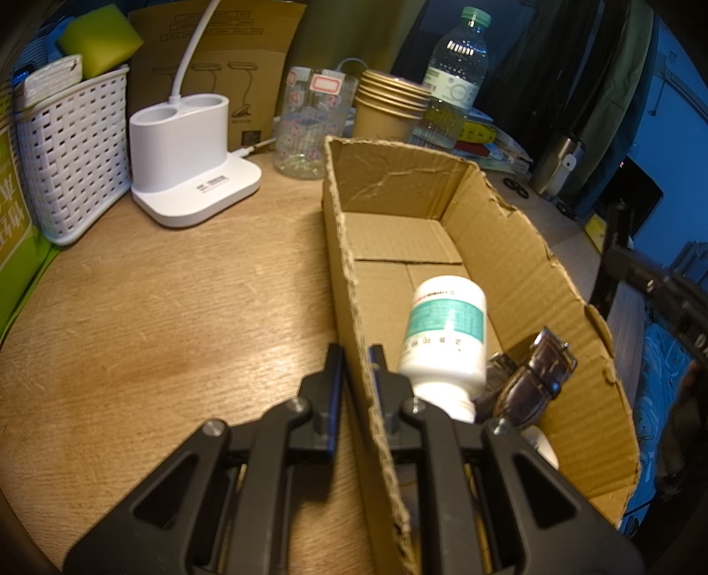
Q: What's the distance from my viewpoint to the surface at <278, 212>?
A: 200 millimetres.
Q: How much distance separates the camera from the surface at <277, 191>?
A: 218 millimetres.
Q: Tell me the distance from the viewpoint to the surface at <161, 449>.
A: 82 millimetres.
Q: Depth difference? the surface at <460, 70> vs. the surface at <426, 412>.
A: 122 millimetres.
